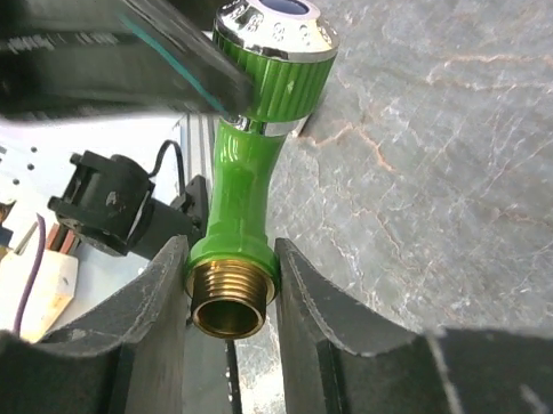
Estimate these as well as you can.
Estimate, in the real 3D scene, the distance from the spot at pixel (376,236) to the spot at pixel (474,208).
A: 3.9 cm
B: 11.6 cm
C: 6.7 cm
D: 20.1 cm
C
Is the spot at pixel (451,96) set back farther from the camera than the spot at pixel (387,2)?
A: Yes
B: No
B
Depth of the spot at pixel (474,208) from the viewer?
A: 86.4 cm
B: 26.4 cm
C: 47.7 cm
B
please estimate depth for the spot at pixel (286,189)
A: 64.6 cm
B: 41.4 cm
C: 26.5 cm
B
